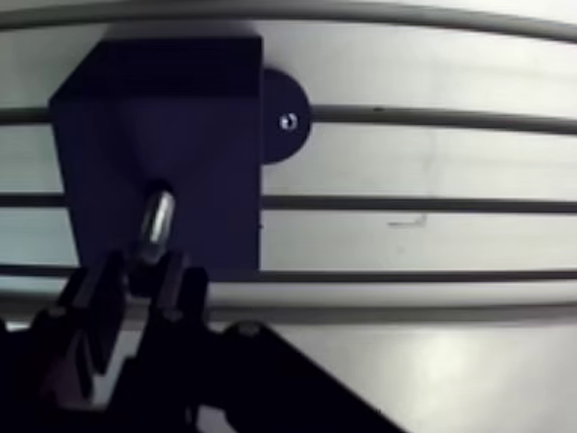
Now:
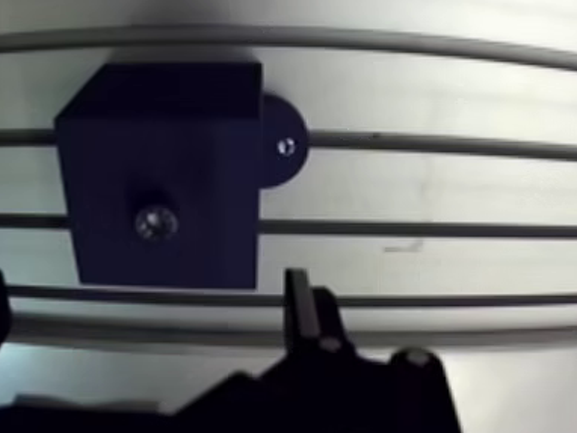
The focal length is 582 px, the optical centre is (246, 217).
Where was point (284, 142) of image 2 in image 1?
[286, 117]
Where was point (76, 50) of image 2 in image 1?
[72, 27]
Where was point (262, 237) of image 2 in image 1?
[265, 213]
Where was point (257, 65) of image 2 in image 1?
[258, 39]
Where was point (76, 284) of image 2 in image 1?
[75, 262]
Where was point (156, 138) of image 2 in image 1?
[154, 116]
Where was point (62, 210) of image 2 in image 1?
[59, 189]
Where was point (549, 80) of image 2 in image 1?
[555, 54]
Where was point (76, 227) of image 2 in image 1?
[73, 206]
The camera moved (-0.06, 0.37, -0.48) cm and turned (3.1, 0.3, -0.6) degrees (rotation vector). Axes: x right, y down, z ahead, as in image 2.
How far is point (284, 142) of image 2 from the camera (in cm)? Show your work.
Match in image 1: (286, 117)
Lens distortion: small
Without the rotation = (286, 117) rotated by (-3.1, -0.3, 0.6) degrees = (284, 150)
Parallax in y = 150 - 142 = 8 px, too small to triangulate
Depth by eye ≈ 26.3 cm
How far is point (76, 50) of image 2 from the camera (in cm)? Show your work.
Match in image 1: (72, 27)
Lens distortion: too large to triangulate
Depth by eye ≈ 25.4 cm
